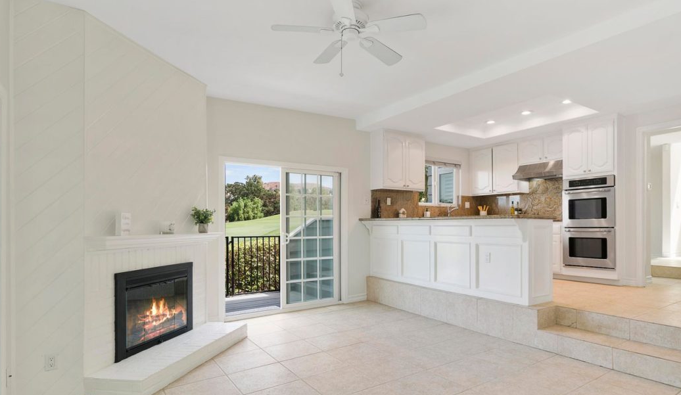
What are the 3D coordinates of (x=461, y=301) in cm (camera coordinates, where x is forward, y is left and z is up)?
(432, -134, -115)

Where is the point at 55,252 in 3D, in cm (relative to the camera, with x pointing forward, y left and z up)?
(281, 191, -37)

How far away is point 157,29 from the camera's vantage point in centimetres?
315

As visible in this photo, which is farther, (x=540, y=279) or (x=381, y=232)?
(x=381, y=232)

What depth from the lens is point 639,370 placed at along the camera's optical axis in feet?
9.43

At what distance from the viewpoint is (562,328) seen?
142 inches

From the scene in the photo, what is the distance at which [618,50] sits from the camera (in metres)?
2.93

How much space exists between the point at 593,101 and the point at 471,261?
2.31m

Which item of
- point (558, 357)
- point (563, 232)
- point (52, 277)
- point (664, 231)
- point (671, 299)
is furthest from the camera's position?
point (664, 231)

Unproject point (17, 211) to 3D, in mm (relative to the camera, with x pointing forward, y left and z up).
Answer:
(2699, 2062, -92)

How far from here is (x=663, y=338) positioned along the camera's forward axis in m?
3.02

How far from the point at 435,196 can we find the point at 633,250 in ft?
9.73

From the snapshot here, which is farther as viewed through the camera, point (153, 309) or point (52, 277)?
point (153, 309)

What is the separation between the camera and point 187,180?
13.1 ft

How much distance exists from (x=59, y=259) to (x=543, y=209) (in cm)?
628

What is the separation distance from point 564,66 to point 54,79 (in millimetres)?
3890

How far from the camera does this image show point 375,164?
586 cm

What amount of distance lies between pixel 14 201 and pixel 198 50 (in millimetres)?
1756

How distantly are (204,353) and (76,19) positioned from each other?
8.97 ft

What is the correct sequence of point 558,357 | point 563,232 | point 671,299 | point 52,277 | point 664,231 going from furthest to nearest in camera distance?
point 664,231
point 563,232
point 671,299
point 558,357
point 52,277

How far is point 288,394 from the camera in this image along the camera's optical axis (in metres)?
2.81

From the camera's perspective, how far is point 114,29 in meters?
3.18

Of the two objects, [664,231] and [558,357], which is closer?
[558,357]
